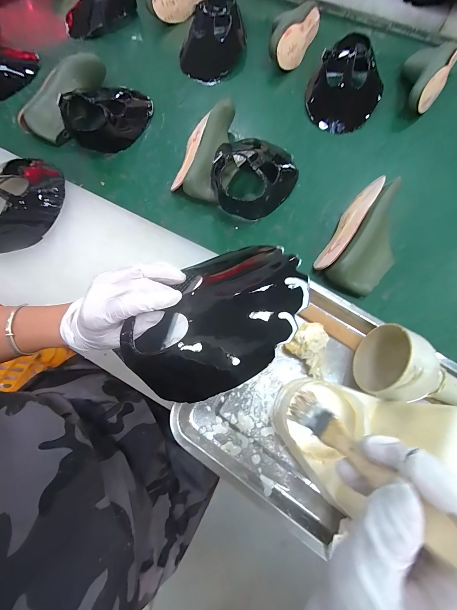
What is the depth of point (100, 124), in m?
0.535
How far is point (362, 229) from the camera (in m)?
0.412
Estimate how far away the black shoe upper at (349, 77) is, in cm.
56.2
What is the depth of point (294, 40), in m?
0.586
